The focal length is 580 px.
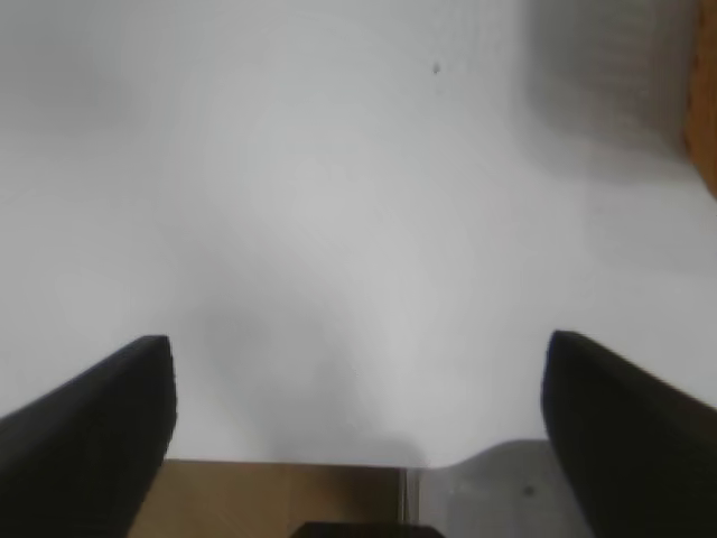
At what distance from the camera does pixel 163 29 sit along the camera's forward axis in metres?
0.309

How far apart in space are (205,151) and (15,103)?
10.4 centimetres

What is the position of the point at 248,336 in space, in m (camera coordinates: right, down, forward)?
(-0.068, 0.048, 0.334)

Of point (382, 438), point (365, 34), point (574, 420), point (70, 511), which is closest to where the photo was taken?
point (70, 511)

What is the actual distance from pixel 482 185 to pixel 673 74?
0.116 metres

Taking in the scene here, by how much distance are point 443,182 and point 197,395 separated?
0.188 m

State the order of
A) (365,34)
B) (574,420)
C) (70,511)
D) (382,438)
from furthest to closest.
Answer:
(382,438), (365,34), (574,420), (70,511)

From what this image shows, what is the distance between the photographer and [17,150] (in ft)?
1.044

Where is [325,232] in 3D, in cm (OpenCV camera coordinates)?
(-2.3, -1.2, 32.4)

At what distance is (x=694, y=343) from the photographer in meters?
0.336

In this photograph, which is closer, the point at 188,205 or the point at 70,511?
the point at 70,511

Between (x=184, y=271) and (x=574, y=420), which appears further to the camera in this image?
(x=184, y=271)

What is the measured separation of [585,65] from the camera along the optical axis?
311mm

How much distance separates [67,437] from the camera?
3.22 inches

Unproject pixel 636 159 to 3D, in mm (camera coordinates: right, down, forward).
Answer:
(148, -52, 318)

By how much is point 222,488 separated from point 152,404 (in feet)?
0.877

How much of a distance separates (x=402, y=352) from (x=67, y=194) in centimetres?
20.7

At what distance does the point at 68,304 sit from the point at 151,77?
13.6 centimetres

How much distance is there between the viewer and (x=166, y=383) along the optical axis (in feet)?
0.390

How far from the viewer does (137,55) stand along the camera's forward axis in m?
0.311

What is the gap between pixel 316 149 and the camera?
318mm

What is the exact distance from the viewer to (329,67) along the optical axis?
1.022 ft
